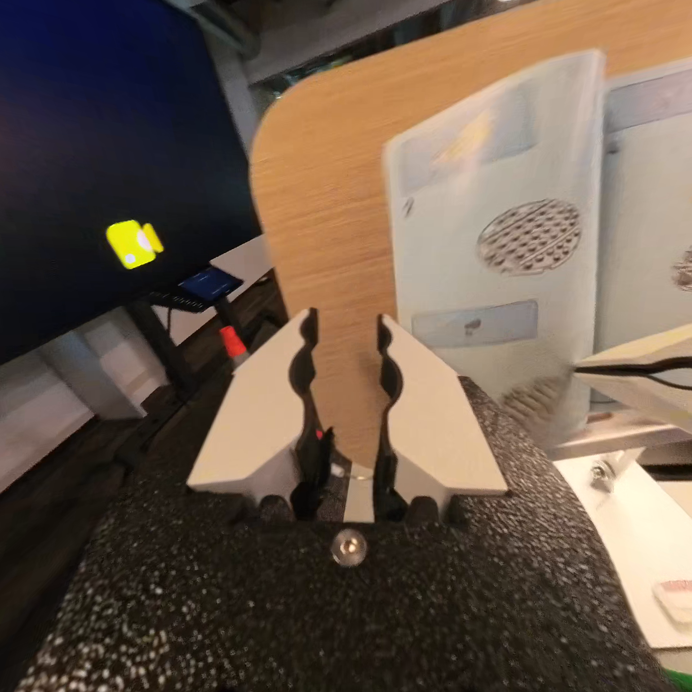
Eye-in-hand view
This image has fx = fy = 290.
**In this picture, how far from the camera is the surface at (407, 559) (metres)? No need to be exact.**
Approx. 0.05 metres.

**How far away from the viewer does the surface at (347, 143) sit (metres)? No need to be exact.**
Approx. 0.15 metres.

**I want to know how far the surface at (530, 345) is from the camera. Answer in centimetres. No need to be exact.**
Approx. 15 centimetres.

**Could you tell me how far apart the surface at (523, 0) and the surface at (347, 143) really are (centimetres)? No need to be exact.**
Approx. 475 centimetres.

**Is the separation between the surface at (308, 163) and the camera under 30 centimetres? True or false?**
True.

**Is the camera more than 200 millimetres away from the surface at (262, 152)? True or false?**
False.

